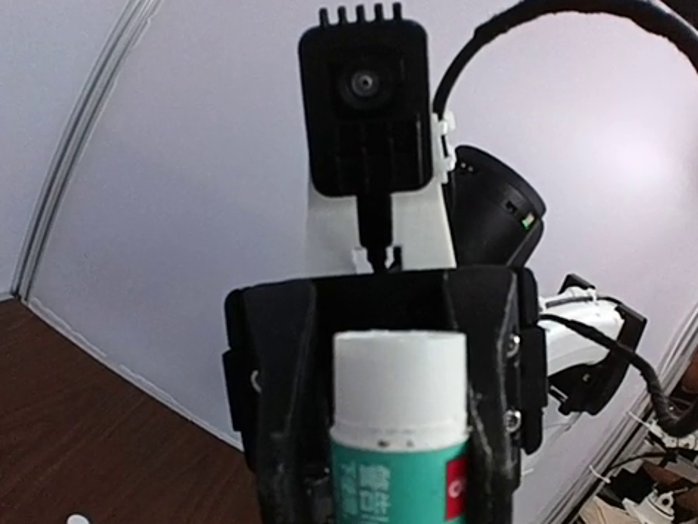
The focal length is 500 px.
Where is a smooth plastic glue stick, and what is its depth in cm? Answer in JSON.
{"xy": [399, 511], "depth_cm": 6.6}
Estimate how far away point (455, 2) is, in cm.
63.8
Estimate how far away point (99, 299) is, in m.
0.717
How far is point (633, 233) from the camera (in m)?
0.685
